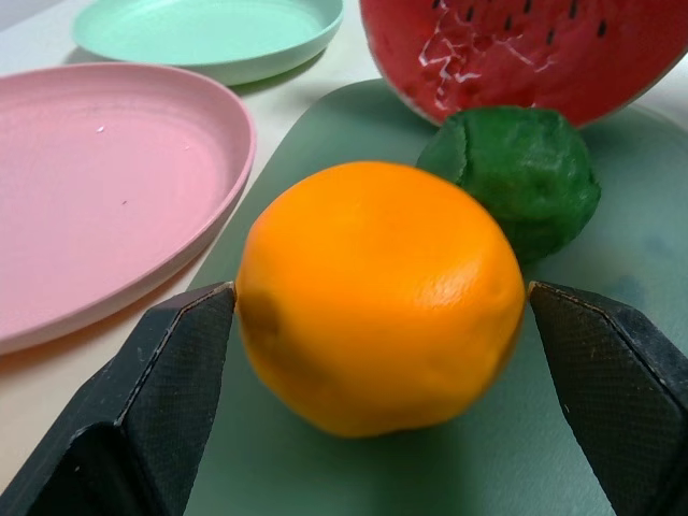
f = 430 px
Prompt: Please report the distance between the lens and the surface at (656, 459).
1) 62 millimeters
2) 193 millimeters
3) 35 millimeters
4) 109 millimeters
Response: 1

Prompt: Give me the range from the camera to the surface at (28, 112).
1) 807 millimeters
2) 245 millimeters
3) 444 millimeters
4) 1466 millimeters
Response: 2

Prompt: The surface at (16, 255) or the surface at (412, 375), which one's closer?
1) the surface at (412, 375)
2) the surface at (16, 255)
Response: 1

